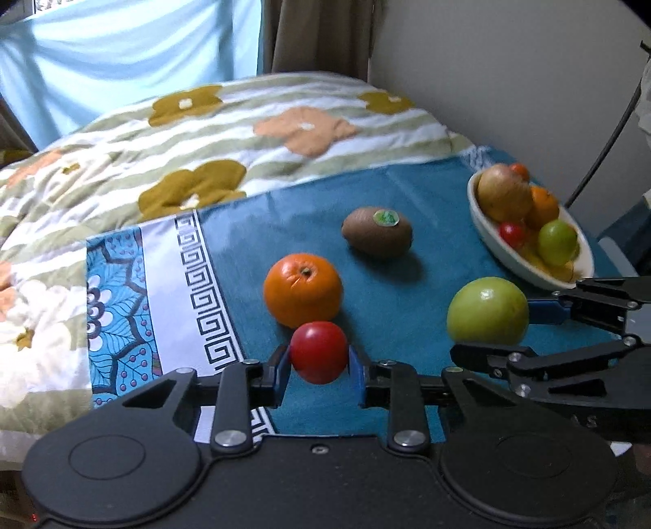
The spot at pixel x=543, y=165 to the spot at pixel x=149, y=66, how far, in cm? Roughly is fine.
Approximately 163 cm.
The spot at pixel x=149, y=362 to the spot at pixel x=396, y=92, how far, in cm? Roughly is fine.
Approximately 146 cm.
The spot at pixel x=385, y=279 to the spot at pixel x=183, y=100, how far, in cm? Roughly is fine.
Approximately 103 cm.
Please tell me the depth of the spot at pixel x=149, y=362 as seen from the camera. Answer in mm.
Around 201 mm.
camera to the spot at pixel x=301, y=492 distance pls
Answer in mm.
It's roughly 47 mm from the lens.
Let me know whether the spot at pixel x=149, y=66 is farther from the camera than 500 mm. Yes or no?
Yes
